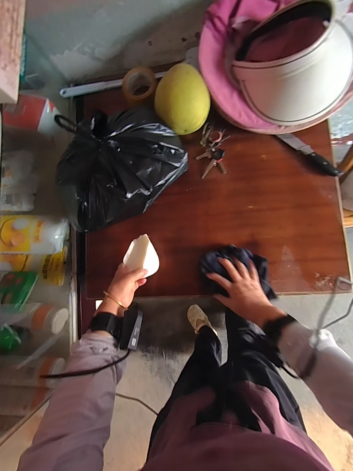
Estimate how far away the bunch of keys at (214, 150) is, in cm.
52.6
